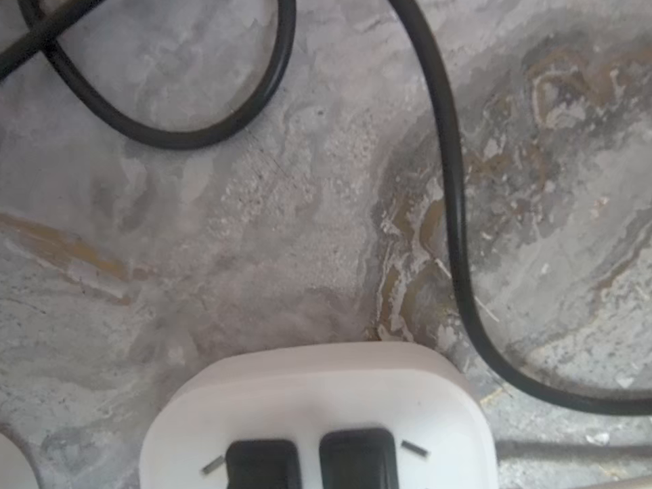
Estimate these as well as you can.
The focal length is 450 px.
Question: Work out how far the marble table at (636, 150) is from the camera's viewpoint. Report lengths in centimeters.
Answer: 13 centimeters

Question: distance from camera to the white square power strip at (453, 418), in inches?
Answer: 4 inches

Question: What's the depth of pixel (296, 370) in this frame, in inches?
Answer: 5 inches

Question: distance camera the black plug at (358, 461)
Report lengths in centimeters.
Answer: 11 centimeters

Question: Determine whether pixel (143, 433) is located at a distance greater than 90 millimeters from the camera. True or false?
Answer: true

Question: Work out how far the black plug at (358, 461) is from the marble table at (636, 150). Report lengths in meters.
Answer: 0.11 meters

